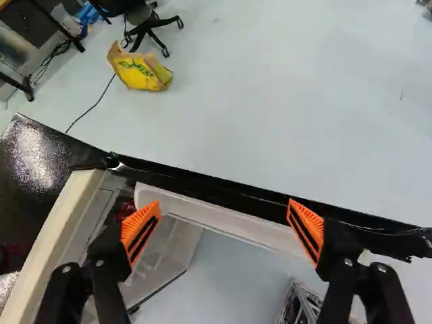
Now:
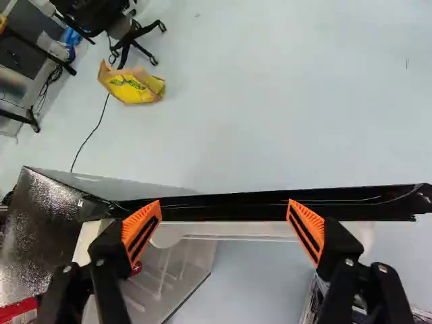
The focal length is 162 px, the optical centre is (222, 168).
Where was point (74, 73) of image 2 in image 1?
[82, 50]
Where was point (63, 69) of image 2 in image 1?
[71, 45]
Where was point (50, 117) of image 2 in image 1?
[47, 88]
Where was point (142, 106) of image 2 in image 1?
[145, 92]
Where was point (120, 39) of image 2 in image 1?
[137, 25]
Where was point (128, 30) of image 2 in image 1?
[146, 19]
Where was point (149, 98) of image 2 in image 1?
[154, 86]
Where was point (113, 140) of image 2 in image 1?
[109, 121]
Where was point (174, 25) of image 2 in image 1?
[192, 24]
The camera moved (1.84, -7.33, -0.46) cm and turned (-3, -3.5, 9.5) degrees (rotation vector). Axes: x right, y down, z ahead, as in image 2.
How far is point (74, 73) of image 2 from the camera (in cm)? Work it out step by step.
In image 1: (82, 50)
Lens distortion: too large to triangulate
Depth ≈ 196.6 cm
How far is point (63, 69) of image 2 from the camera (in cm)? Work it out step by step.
In image 1: (71, 45)
Lens distortion: too large to triangulate
Depth ≈ 209.6 cm
